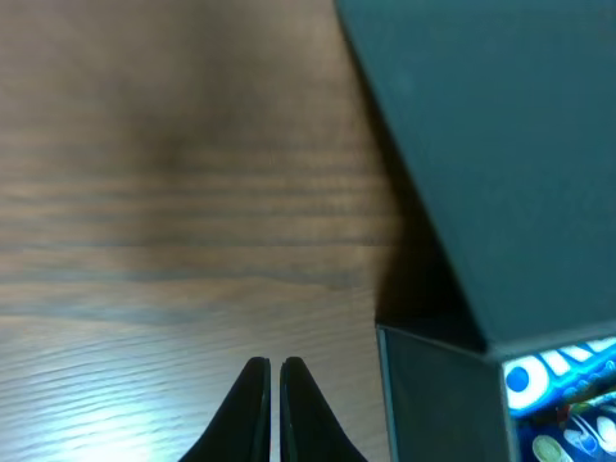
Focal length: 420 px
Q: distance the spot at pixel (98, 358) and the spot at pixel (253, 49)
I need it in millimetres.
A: 157
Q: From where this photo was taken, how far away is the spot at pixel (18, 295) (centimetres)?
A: 16.1
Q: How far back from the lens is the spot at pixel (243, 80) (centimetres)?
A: 19.5
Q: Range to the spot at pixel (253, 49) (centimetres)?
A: 19.7
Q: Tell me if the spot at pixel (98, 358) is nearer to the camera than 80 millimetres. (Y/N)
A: N
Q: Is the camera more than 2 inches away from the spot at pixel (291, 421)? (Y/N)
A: Y
